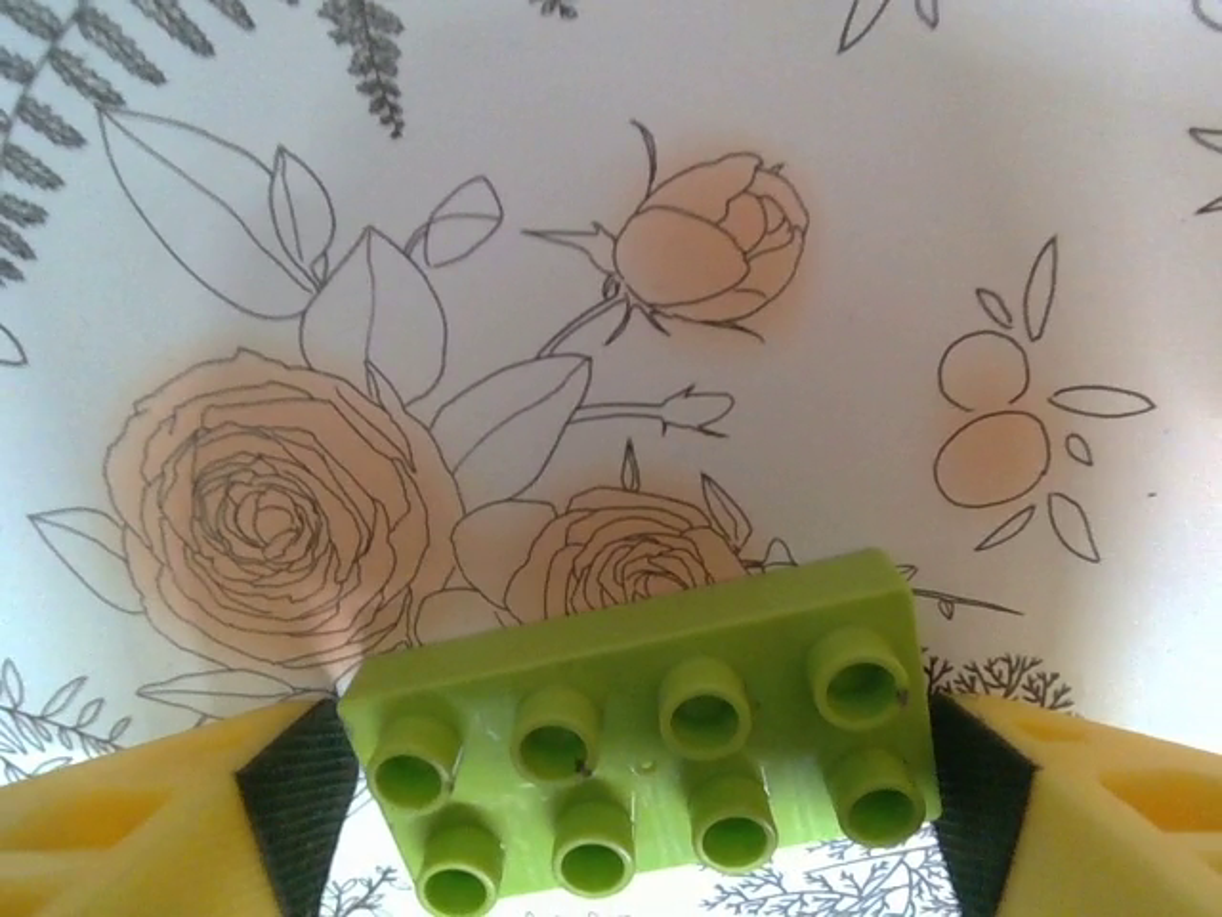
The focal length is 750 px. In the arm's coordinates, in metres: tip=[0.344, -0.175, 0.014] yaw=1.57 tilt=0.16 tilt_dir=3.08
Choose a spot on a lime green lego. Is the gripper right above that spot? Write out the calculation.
Lime green lego: at (722, 725)
Going straight down, the gripper lands at: (631, 731)
Gap right in the picture: about 0.010 m
Gap up in the picture: about 0.010 m
Picture right, in the arm's axes = (cos(yaw), sin(yaw)) = (cos(1.57), sin(1.57)) = (0.001, 1.000)
Picture up, in the arm's axes = (-sin(yaw), cos(yaw)) = (-1.000, 0.001)
Move = gap right * picture right + gap up * picture up = 0.010 * (0.001, 1.000) + 0.010 * (-1.000, 0.001) = (-0.010, 0.010) m
New position = tip + move = (0.344, -0.175) + (-0.010, 0.010) = (0.334, -0.165) m
Length of the move = sqrt((-0.010)^2 + 0.010^2) = 0.014 m
Lined up (within 0.02 m)? 0.014 < 0.02, so yes
